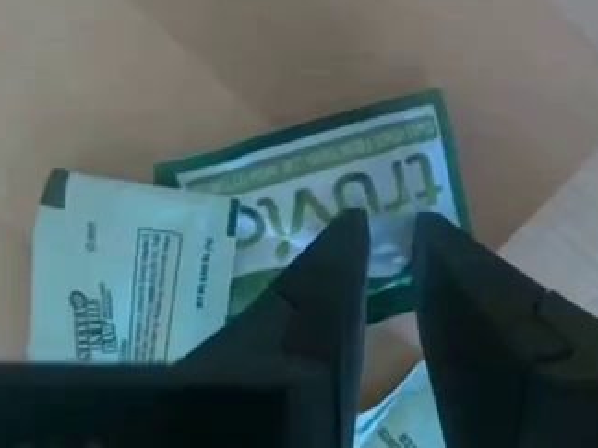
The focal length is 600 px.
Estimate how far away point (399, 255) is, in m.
0.094
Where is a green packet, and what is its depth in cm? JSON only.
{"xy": [364, 157], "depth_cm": 9.2}
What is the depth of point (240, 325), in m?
0.064
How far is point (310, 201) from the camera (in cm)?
9.3
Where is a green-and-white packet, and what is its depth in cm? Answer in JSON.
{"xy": [135, 240], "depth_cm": 9.1}
